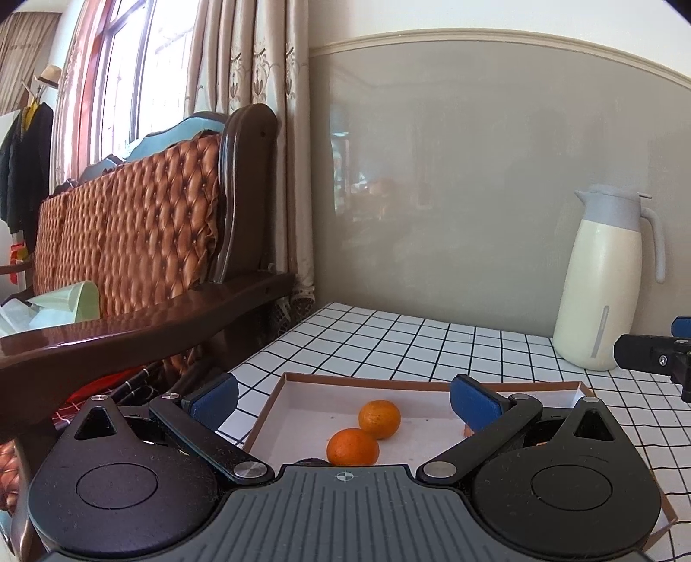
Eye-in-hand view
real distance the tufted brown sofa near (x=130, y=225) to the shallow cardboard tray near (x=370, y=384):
67.2 cm
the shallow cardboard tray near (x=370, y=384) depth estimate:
30.8 cm
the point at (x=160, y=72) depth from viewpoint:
91.7 cm
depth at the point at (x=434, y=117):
50.5 cm
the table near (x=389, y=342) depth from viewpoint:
49.3 cm
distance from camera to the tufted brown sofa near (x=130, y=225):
62.7 cm
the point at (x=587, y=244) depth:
36.0 cm
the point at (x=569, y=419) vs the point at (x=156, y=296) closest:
the point at (x=569, y=419)
